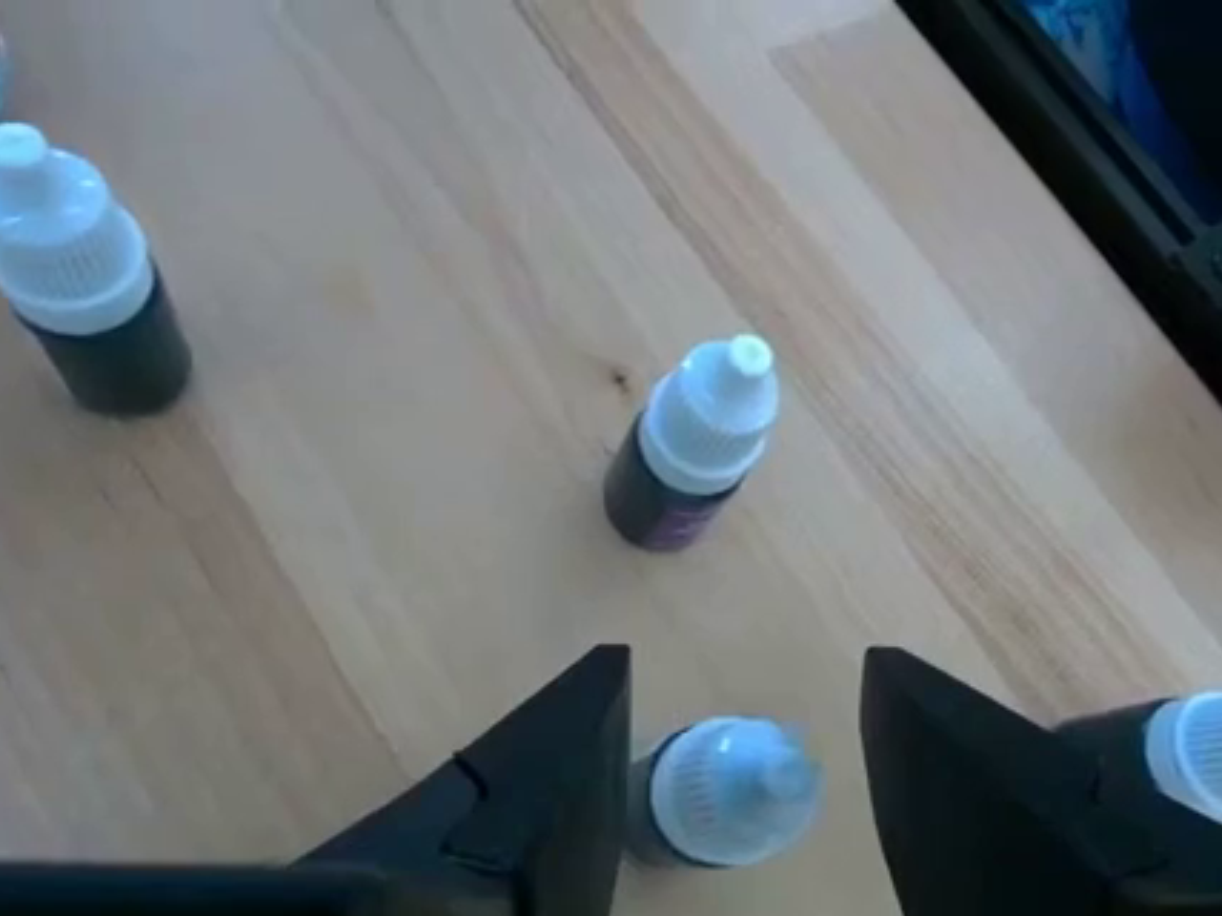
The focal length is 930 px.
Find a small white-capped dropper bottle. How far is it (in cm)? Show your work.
Location: (725, 794)
Edge pixels: (735, 717), (735, 865)
Apparent span = 865 − 717 = 148 px
Physical span ≈ 1.7 cm
Depth = focal length × physical span ÷ apparent span = 930 × 1.7 ÷ 148 = 10.7 cm
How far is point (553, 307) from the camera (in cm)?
16.8
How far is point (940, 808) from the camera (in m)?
0.082
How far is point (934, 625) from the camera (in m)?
0.166
